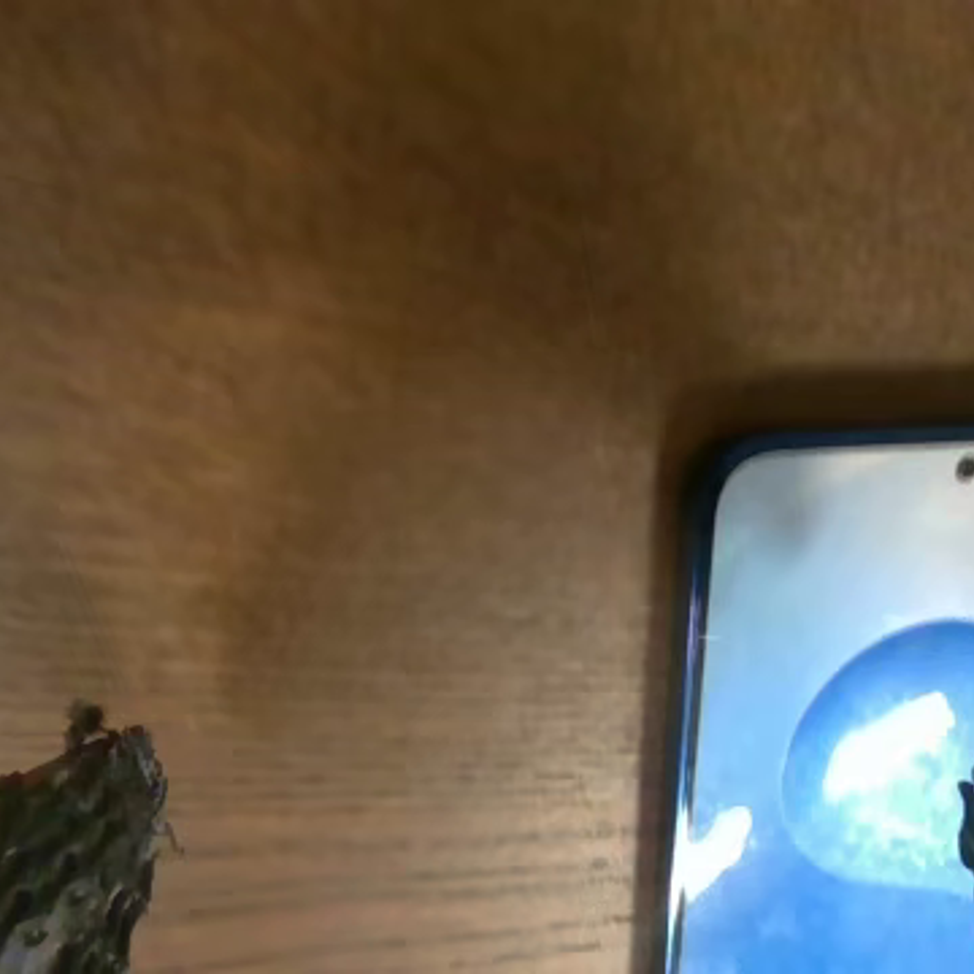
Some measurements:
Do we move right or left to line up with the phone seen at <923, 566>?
right

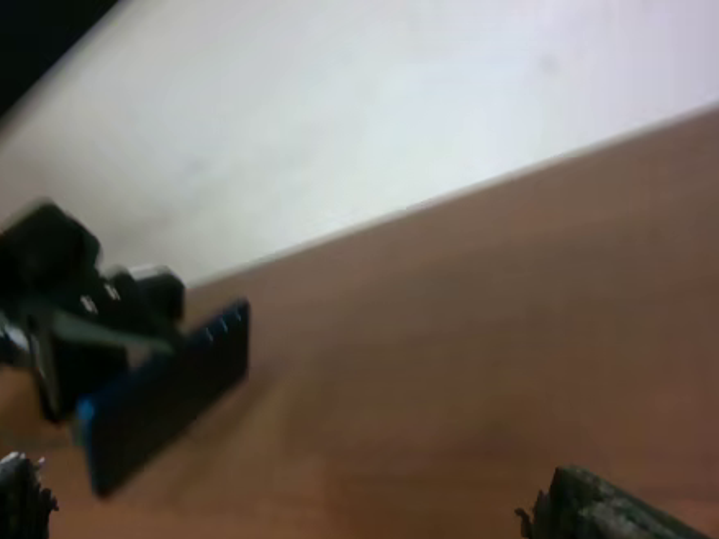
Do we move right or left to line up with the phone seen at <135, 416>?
left

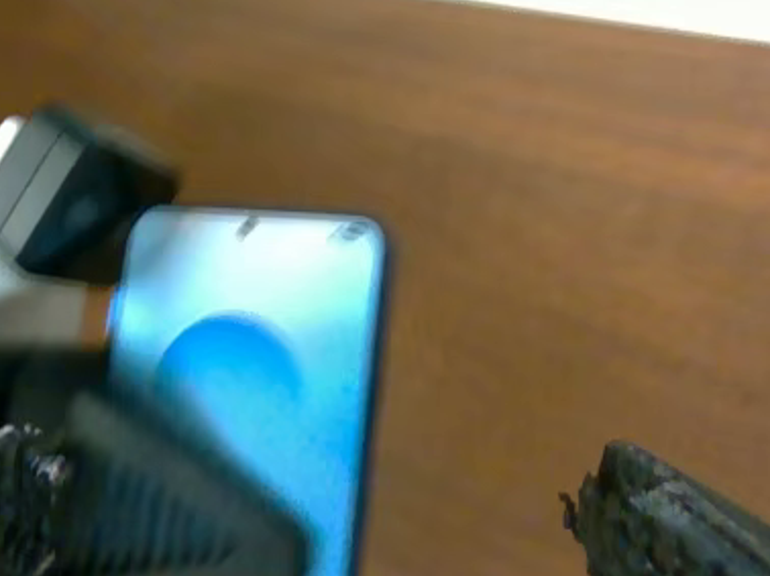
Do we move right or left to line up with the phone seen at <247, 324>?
left

